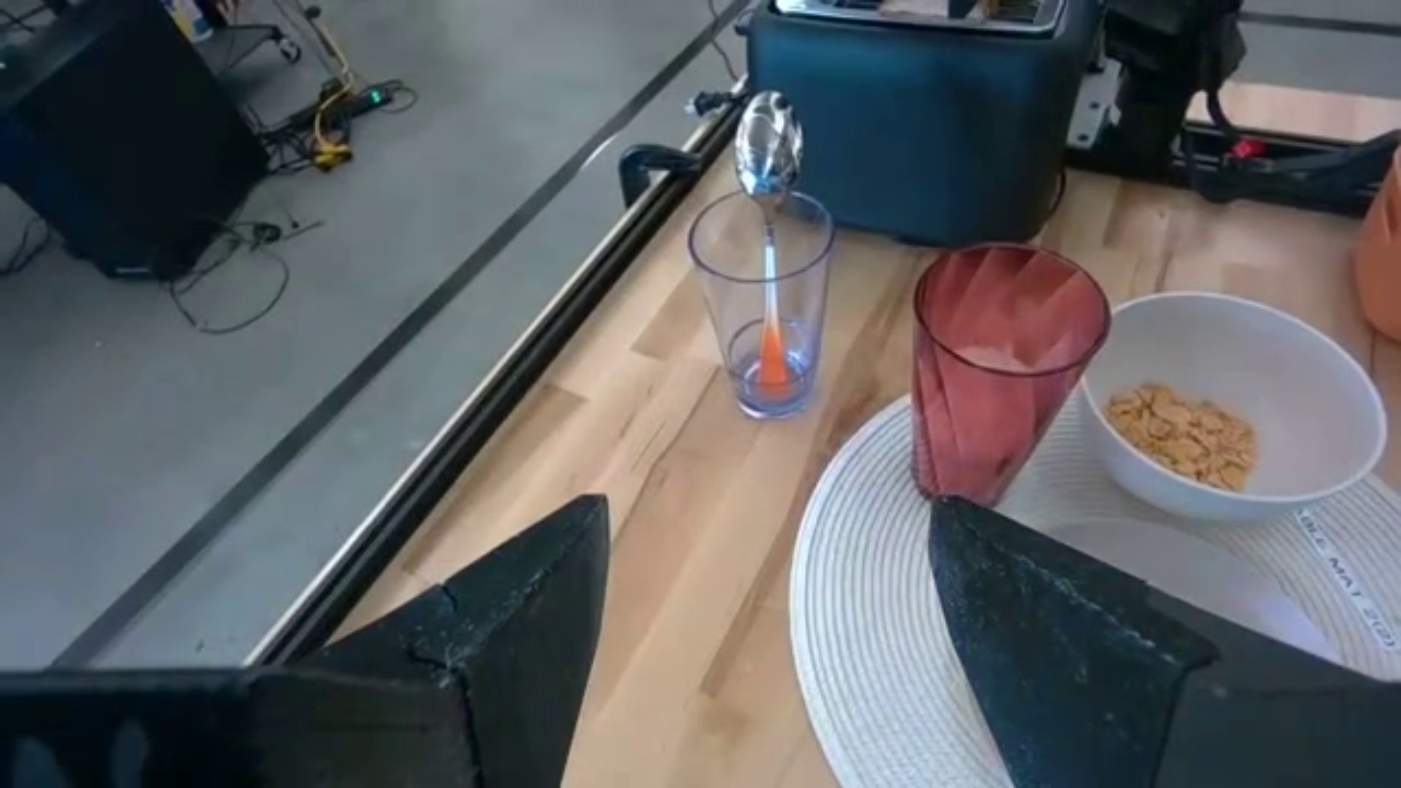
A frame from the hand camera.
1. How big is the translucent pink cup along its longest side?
5.2in
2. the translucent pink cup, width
3.1in
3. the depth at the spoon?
17.1in
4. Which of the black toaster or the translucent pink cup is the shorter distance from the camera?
The translucent pink cup
